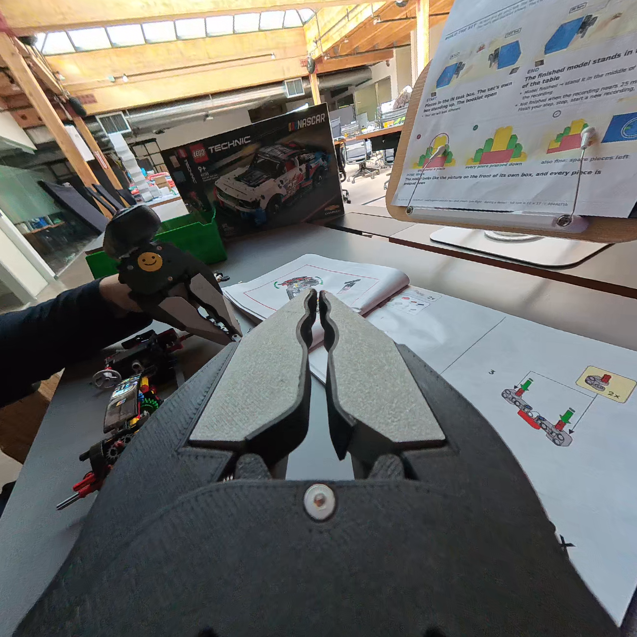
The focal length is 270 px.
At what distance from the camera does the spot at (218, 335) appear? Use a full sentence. Along the camera's viewing axis, the spot at (218, 335) is 0.328 metres out.
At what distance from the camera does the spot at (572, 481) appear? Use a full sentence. Along the camera's viewing axis, the spot at (572, 481) is 0.155 metres out.
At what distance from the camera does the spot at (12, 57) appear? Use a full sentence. Along the camera's viewing axis, the spot at (12, 57) is 3.176 metres out.
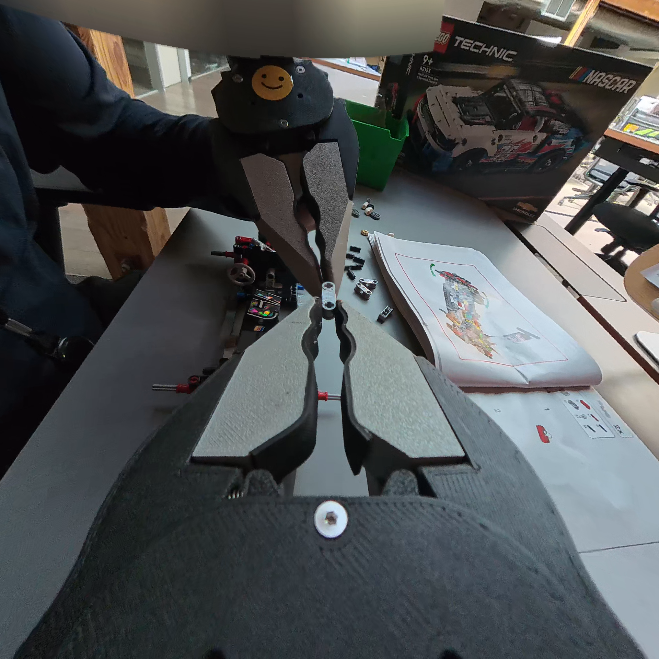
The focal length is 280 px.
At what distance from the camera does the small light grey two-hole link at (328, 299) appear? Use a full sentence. Along the camera's viewing axis, the small light grey two-hole link at (328, 299) is 0.143 metres out.
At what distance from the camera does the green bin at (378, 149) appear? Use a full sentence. Along the camera's viewing axis, the green bin at (378, 149) is 0.510 metres out.
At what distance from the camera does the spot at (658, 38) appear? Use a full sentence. Along the camera's viewing axis, the spot at (658, 38) is 4.695 metres out.
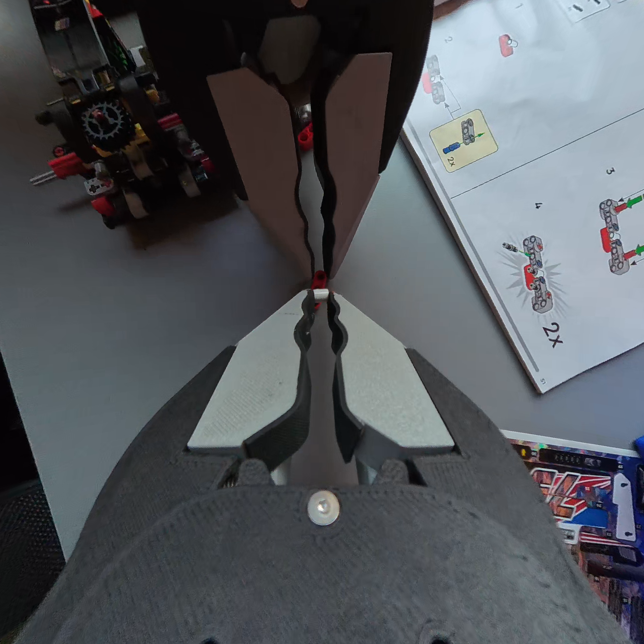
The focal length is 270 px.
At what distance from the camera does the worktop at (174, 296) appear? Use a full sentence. Along the camera's viewing axis, the worktop at (174, 296) is 0.173 metres out.
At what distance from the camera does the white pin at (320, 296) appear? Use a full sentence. Along the camera's viewing axis, the white pin at (320, 296) is 0.140 metres out.
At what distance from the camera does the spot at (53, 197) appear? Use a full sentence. Along the camera's viewing axis, the spot at (53, 197) is 0.178 metres out.
